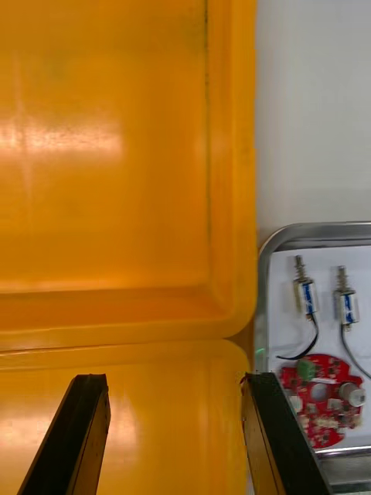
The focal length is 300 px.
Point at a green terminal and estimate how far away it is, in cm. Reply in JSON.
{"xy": [305, 370], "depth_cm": 28.7}
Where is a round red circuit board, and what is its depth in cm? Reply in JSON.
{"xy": [326, 418], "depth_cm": 29.1}
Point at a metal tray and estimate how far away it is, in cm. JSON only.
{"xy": [355, 468], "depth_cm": 29.9}
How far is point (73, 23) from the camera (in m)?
0.24
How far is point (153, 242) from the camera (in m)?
0.27
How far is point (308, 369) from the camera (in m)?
0.29
